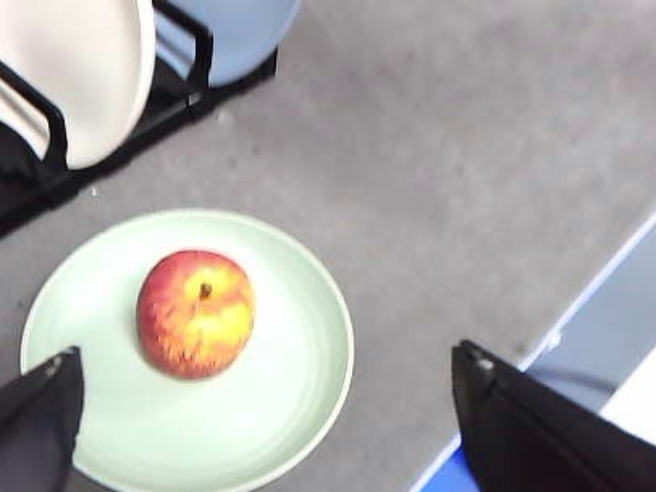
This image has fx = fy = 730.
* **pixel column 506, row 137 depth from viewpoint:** 62.3 cm
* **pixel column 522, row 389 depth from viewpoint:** 11.4 cm
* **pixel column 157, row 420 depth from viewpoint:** 43.4 cm
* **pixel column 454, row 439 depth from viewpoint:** 45.8 cm
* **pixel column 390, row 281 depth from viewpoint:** 52.1 cm
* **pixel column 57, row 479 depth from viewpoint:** 11.6 cm
